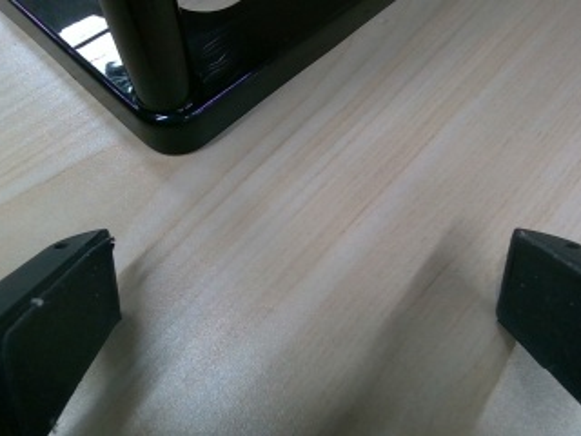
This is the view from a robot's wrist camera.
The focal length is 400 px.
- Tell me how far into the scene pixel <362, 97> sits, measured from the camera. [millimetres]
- Estimated at 129 mm.
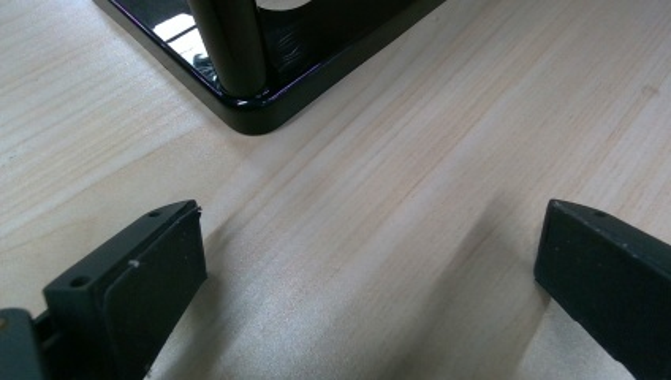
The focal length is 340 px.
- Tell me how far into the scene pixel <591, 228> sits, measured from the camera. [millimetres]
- Estimated at 70 mm.
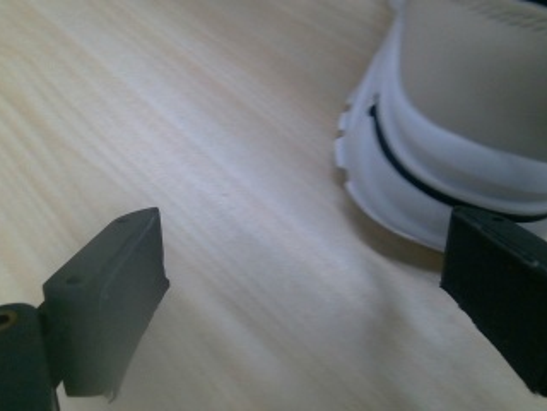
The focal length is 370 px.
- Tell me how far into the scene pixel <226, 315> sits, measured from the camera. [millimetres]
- Estimated at 122 mm.
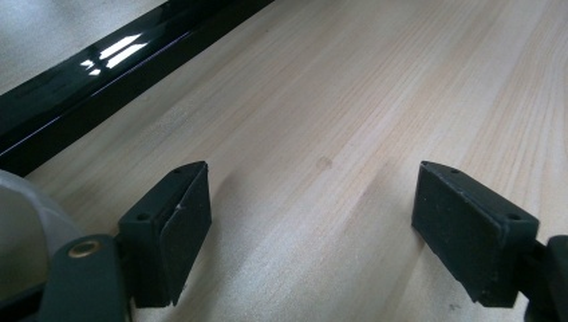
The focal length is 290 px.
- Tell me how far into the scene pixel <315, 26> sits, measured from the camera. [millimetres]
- Estimated at 156 mm.
